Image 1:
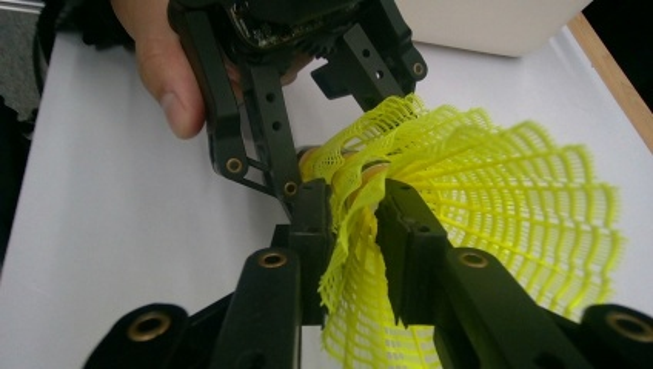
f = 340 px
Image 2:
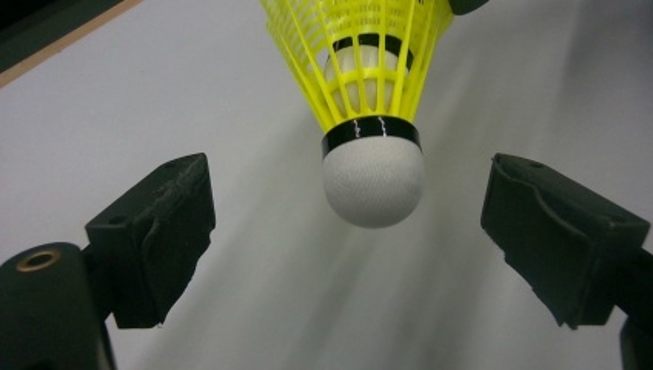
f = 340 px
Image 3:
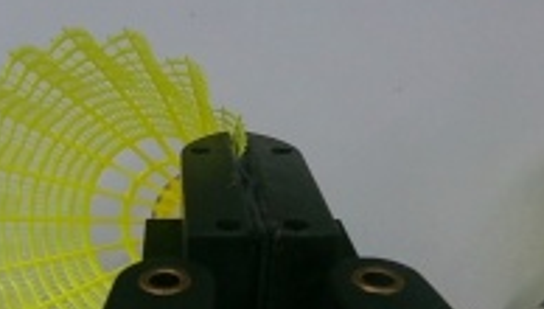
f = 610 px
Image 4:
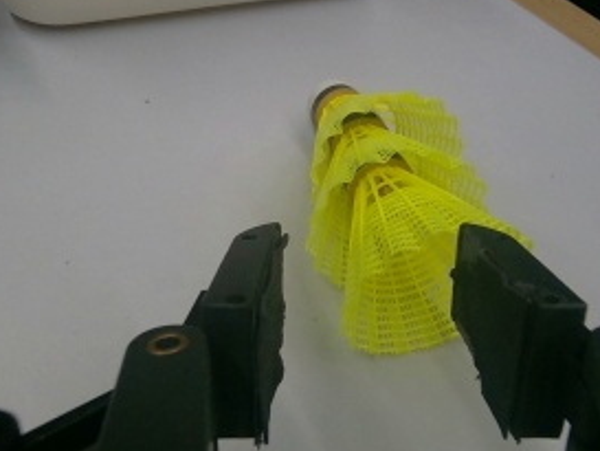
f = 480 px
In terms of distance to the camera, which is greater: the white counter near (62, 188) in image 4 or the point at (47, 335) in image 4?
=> the white counter near (62, 188) in image 4
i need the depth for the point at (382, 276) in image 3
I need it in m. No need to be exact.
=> ~0.08 m
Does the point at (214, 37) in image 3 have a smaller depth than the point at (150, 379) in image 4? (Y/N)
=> N
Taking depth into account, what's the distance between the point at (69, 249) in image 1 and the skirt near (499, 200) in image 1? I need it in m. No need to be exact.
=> ~0.18 m
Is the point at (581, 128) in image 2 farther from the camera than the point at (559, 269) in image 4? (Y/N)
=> N
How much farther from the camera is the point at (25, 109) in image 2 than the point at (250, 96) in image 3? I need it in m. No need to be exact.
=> 0.04 m
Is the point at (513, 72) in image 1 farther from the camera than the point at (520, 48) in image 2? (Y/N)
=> Y
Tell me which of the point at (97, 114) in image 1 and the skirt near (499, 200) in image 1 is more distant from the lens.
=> the point at (97, 114) in image 1
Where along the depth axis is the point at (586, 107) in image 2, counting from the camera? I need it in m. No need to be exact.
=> ~0.17 m
